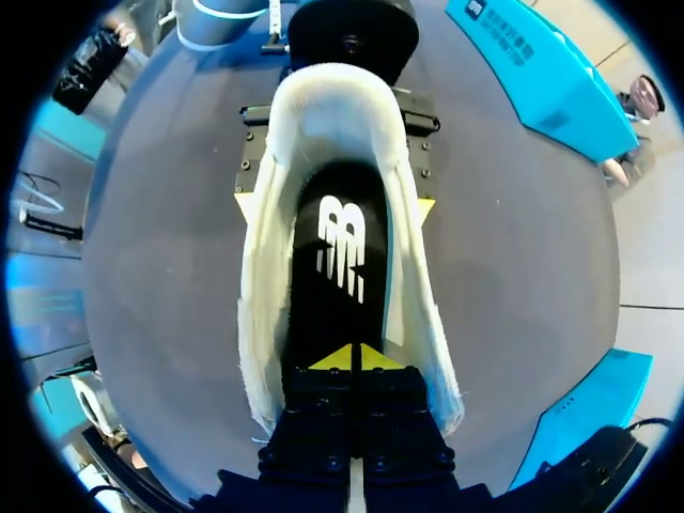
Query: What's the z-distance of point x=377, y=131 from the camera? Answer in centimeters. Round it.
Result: 7
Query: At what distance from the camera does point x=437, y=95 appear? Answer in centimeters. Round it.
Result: 19
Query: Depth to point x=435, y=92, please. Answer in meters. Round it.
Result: 0.19
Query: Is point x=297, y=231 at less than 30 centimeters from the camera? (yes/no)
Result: Yes
